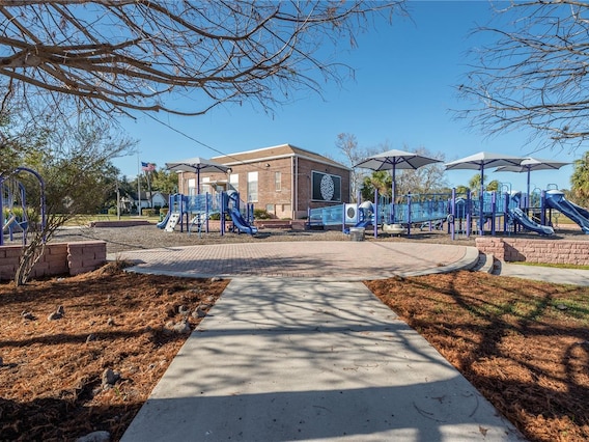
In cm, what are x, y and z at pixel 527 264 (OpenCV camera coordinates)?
(624, 116, 856)

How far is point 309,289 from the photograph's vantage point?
5.05 meters

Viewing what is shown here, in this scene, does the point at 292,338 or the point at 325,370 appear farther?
the point at 292,338

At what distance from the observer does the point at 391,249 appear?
1040cm

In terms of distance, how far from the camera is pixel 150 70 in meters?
2.93

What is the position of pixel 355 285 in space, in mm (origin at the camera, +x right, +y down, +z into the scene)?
(1022, 1093, 5362)

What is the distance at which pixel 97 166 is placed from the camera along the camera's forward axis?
5.71m

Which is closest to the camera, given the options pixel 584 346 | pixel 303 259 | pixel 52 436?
pixel 52 436

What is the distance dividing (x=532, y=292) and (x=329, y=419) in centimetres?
507

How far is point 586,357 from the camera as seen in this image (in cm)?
297

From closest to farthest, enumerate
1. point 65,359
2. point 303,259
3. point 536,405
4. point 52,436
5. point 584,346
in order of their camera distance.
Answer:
1. point 52,436
2. point 536,405
3. point 65,359
4. point 584,346
5. point 303,259

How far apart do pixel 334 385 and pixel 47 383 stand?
2.15 meters

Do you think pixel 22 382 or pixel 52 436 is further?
pixel 22 382

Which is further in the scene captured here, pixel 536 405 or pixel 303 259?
pixel 303 259

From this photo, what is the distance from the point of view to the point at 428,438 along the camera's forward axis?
1.86 meters

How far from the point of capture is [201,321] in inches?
144

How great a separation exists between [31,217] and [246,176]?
75.5 feet

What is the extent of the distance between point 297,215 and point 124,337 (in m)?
22.4

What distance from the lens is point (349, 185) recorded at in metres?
33.0

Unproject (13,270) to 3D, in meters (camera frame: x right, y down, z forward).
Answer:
(-5.04, 0.89, 5.68)

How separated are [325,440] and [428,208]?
1518cm

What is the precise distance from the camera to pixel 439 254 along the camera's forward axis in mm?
8971

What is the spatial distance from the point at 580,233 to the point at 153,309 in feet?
69.9
